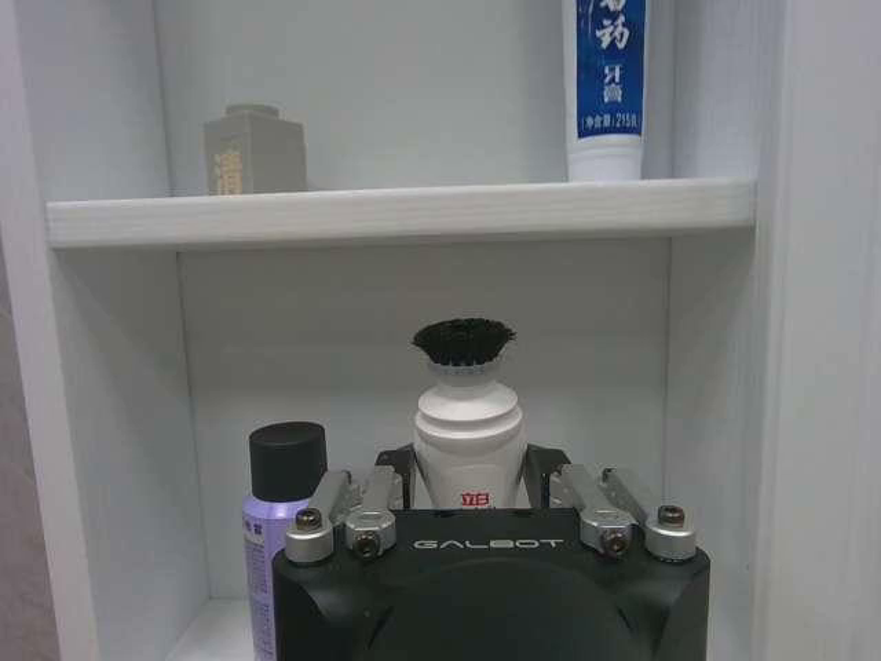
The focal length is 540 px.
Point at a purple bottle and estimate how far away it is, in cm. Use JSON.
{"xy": [289, 450], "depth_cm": 23.4}
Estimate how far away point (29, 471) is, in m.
0.334
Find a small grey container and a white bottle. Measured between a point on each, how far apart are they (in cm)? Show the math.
Small grey container: at (255, 150), depth: about 23.0 cm
White bottle: at (470, 446), depth: about 19.5 cm
Gap in the image plane: about 15.0 cm
Depth gap = 23.0 - 19.5 = 3.5 cm
Distance = sqrt(gap in the image plane^2 + depth gap^2) = sqrt(15.0^2 + 3.5^2) = 15.4 cm
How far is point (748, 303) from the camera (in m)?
0.194
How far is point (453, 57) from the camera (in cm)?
27.6
